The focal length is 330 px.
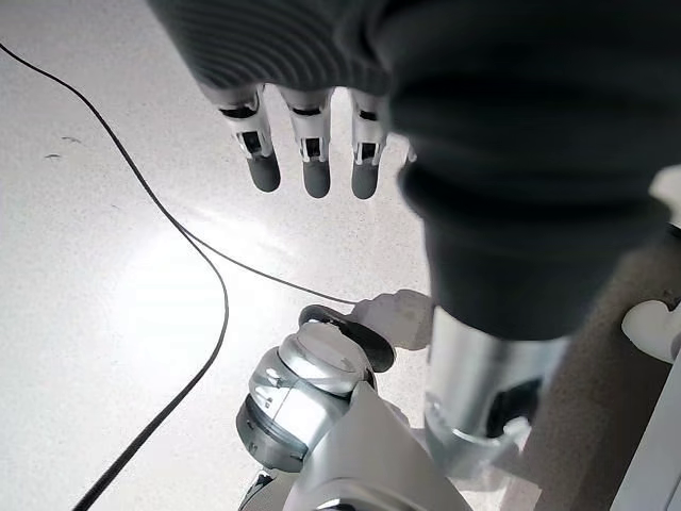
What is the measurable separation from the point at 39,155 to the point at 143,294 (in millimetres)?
356

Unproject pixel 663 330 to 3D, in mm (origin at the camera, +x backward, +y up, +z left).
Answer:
(-551, -80, -554)

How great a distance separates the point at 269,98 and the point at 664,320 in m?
0.82

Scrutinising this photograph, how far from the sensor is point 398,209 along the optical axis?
623 millimetres

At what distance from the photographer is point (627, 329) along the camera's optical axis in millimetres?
596

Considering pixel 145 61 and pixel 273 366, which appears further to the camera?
pixel 145 61

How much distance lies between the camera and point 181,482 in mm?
622

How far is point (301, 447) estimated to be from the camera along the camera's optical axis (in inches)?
10.19

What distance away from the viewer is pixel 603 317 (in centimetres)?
61.0

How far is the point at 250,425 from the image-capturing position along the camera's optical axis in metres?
0.27

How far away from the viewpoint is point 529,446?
0.62m

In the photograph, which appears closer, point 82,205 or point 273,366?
point 273,366

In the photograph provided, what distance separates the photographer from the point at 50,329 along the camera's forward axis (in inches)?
25.59

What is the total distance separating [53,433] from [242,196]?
1.975ft

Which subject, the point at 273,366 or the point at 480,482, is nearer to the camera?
the point at 273,366

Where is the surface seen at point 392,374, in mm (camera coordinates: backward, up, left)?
(-630, -177, -110)

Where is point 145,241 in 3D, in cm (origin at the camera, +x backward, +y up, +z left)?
(-63.3, 8.2, 36.9)

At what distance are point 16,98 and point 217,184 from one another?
46.5cm

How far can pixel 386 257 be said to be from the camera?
2.033ft

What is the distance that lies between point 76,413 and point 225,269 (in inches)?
16.16

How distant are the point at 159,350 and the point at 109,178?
35.2 centimetres
